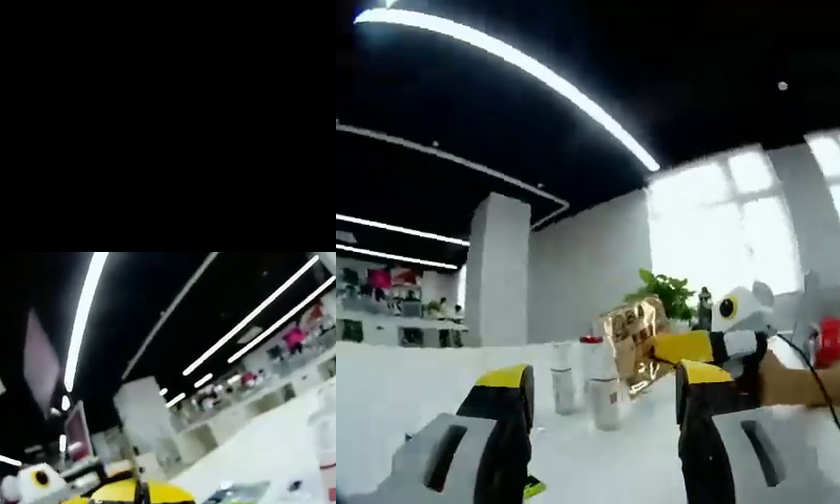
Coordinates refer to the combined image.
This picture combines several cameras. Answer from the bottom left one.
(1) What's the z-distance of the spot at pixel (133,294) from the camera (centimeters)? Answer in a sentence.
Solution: The distance from the camera to the spot at pixel (133,294) is 270.2 centimeters.
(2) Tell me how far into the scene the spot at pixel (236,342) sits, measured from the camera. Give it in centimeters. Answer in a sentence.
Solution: The depth of the spot at pixel (236,342) is 520.9 centimeters.
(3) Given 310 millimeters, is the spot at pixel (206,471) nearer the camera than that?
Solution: No.
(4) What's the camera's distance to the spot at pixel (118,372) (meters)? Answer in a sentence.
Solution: From the viewpoint of this photo, the spot at pixel (118,372) is 4.567 meters away.
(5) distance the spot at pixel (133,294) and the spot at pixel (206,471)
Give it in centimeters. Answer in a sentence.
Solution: Measured point to point, the spot at pixel (133,294) and the spot at pixel (206,471) are 273.8 centimeters apart.
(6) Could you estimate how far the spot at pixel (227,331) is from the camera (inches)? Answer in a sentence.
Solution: The camera is separated from the spot at pixel (227,331) by 189.7 inches.
